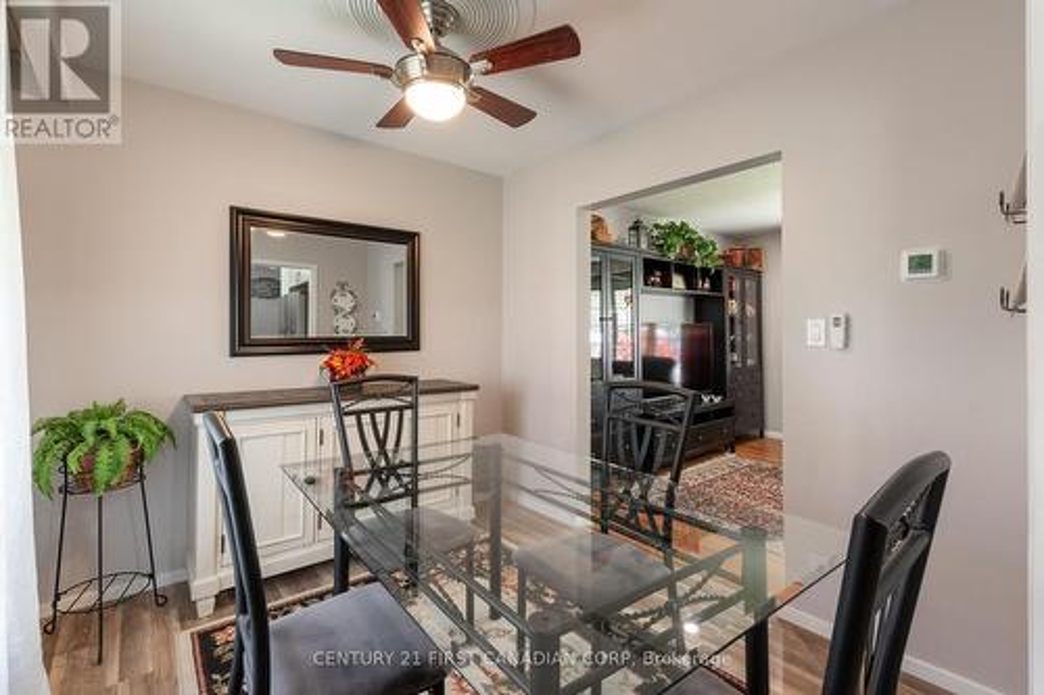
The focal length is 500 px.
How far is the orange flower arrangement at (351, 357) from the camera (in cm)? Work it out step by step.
Endpoints: (324, 373), (368, 352)
Physical size ≈ 27.1 cm
Size in pixels = √((368 - 324)² + (373 - 352)²) = 49 px
Depth = focal length · physical size / size in pixels = 500 · 27.1 / 49 = 276.5 cm
